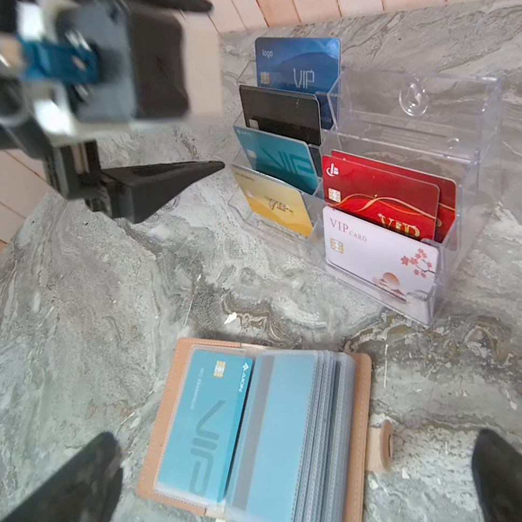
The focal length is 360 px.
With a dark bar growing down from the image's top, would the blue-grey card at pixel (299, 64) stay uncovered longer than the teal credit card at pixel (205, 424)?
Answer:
no
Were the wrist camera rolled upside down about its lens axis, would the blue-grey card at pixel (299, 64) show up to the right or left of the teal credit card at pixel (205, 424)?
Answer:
left
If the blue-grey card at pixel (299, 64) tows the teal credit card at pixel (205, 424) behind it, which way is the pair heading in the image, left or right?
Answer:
right
